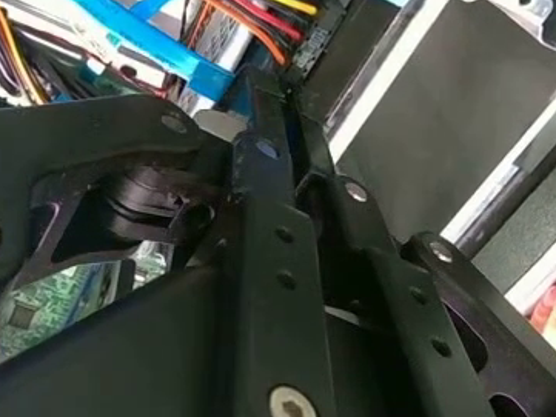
the spot at 549,322 depth (from camera)	16.9 inches
the spot at 347,202 depth from viewpoint	4.9 inches
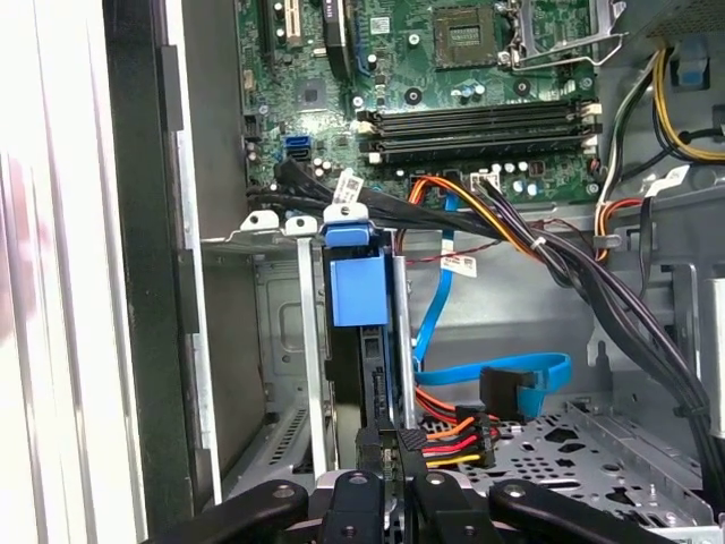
the spot at 670,86 depth (from camera)	12.4 inches
the spot at 102,275 depth from viewpoint	13.6 inches
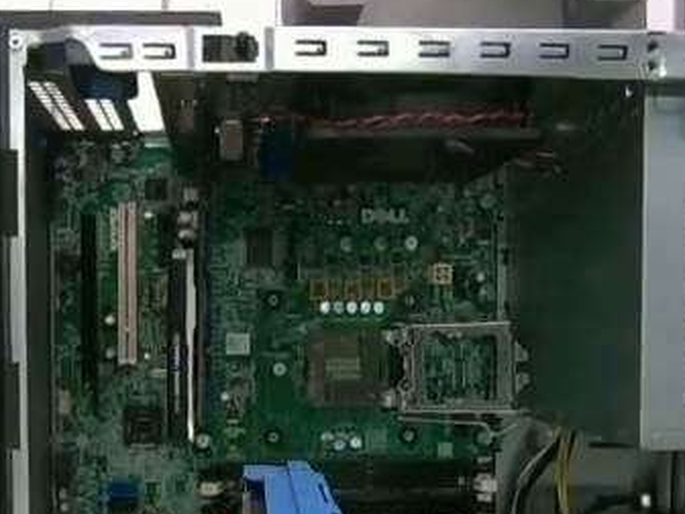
the spot at 465,388 depth (from camera)	17.8 inches
the spot at 429,241 depth from viewpoint	18.0 inches
